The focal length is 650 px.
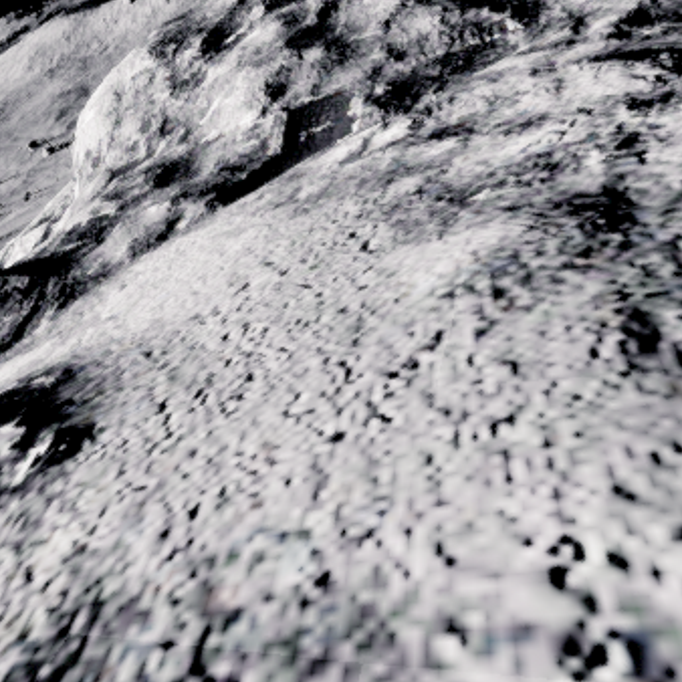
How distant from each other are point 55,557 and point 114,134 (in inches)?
220

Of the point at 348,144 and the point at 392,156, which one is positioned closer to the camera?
the point at 392,156

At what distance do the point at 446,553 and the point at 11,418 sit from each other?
1471mm

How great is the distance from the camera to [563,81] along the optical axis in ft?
8.43

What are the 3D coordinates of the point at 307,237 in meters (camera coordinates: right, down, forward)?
(-0.13, -0.39, 2.39)

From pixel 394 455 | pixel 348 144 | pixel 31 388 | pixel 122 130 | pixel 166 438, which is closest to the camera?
pixel 394 455

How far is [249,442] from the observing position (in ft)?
4.54

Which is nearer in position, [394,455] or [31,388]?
[394,455]

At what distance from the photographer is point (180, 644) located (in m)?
1.02

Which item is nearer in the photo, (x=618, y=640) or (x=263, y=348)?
(x=618, y=640)

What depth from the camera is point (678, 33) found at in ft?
8.33

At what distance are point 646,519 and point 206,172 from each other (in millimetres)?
4030

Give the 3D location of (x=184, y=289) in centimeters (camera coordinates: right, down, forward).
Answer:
(-61, -20, 247)

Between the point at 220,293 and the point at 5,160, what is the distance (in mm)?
69400

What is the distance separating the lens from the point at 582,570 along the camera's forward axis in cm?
87

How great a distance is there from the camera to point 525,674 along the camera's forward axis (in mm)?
795

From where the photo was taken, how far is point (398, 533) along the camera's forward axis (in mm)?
1041

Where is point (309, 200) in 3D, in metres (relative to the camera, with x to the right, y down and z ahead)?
(-0.14, -0.62, 2.79)

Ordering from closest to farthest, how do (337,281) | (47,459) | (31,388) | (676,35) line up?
(47,459)
(337,281)
(31,388)
(676,35)

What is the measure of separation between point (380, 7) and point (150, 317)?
12.0 feet

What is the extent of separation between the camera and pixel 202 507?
50.0 inches

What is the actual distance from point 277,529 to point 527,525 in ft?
1.41

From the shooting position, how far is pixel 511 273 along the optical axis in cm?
155
